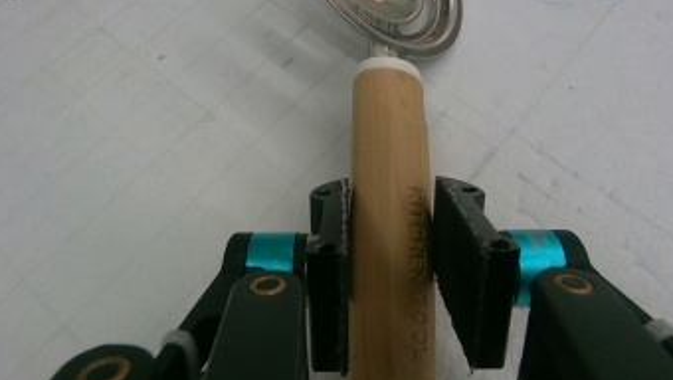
Is pixel <232, 194> farther from the camera than the pale wooden handle at <390, 220>, or is it the other way around?
=> Pixel <232, 194>.
Tell me how far into the scene pixel <452, 56> sits, measured from the camera. A rough figure will do.
=> ~0.14 metres.
Camera distance of pixel <367, 161>? A rough figure will do.
=> ~0.09 metres.
